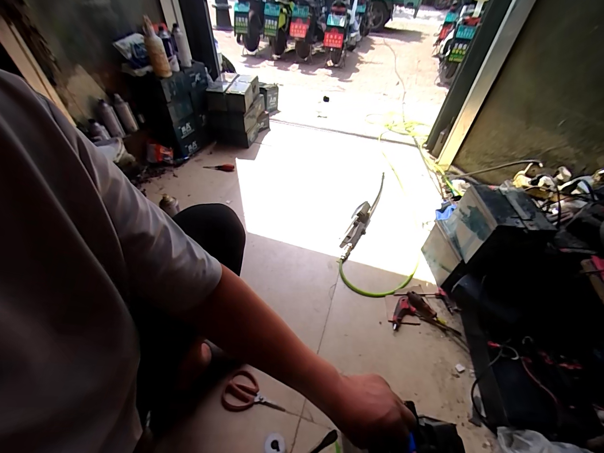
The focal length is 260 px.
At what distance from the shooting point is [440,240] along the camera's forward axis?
36.83 inches

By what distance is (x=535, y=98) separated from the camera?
1.008m

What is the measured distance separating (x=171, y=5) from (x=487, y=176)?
65.41 inches

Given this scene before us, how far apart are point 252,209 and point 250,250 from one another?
104.2cm

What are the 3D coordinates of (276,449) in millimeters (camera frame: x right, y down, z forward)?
(-56, 497, 586)

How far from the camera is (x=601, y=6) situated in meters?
0.804

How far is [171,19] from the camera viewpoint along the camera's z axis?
1.215 m

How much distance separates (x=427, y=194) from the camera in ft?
4.757

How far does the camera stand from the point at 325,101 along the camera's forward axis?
226.5 cm

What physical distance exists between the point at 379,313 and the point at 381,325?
0.042 metres

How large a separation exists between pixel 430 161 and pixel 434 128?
0.224 m

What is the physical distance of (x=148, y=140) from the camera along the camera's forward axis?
51.34 inches

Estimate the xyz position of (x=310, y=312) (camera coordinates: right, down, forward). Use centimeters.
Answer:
(2.8, 28.4, 86.8)

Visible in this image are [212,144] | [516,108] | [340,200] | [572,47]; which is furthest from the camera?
[340,200]

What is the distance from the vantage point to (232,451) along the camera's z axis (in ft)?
2.023

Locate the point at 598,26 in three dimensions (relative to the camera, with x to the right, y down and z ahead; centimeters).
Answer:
(92.7, -62.5, 82.3)

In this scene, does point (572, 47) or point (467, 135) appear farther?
point (467, 135)

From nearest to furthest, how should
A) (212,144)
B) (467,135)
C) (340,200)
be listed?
(467,135) < (212,144) < (340,200)

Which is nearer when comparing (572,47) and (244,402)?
(244,402)

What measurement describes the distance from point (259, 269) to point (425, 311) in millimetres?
578

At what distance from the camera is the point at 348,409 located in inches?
14.59

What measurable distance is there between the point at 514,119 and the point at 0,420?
59.36 inches

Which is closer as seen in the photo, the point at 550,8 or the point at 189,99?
the point at 550,8
